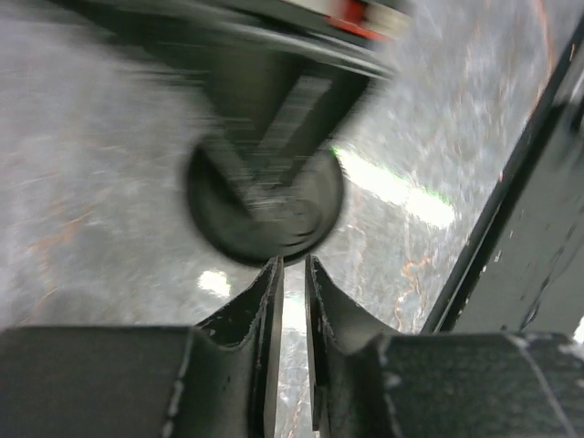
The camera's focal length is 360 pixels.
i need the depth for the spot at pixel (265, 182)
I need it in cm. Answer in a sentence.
In camera coordinates, the spot at pixel (265, 182) has a depth of 14.1 cm.
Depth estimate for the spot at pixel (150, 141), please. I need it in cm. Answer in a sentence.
From where the picture was taken, the spot at pixel (150, 141) is about 27.0 cm away.
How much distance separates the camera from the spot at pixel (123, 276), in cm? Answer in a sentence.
In camera coordinates, the spot at pixel (123, 276) has a depth of 27.6 cm.
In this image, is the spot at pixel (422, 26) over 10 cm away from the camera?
yes
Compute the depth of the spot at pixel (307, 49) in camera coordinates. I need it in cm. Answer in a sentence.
The spot at pixel (307, 49) appears at a camera distance of 10.2 cm.
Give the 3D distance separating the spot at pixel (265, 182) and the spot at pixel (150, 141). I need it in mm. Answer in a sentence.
The segment joining the spot at pixel (265, 182) and the spot at pixel (150, 141) has a length of 168 mm.
